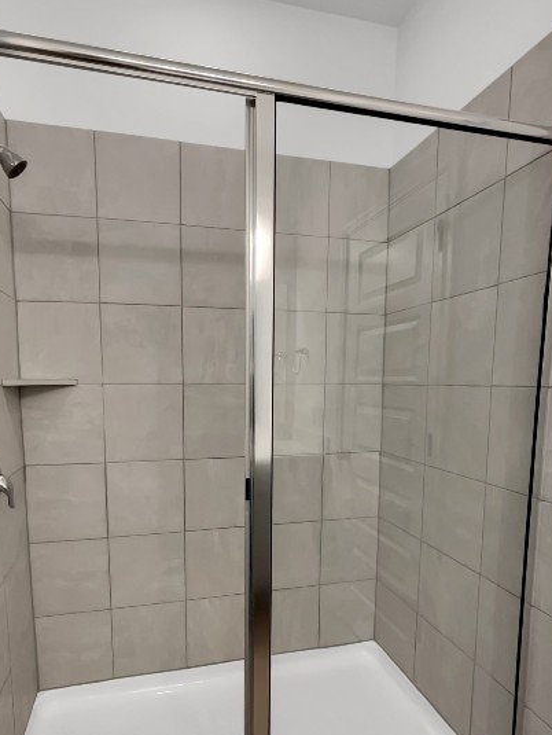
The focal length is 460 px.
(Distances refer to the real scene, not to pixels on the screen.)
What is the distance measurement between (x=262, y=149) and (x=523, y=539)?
109 cm

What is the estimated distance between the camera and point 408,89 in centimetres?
180

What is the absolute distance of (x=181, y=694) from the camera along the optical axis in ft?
4.80

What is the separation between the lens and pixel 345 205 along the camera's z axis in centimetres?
140

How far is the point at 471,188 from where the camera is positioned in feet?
4.39

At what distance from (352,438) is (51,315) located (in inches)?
40.6

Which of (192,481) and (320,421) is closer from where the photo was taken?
(320,421)

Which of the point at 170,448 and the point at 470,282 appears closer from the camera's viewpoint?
the point at 470,282

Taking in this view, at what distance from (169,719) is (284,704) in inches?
19.8

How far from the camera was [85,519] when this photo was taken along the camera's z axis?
4.83ft

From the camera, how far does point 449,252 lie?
1.38 m

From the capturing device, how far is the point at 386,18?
1.84 metres

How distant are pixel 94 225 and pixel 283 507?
3.54 ft

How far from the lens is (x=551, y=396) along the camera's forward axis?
3.66 ft

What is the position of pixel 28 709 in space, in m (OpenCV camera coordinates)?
(-0.80, 1.10, 1.28)

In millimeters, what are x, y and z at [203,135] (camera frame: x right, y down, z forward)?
(-251, -768, 1644)

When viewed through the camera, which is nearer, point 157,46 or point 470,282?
point 470,282

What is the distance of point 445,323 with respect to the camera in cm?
137

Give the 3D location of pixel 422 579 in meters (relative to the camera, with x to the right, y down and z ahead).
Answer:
(0.46, 0.67, 1.39)

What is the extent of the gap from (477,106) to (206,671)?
2.03m

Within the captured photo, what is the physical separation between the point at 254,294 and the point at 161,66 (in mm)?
411
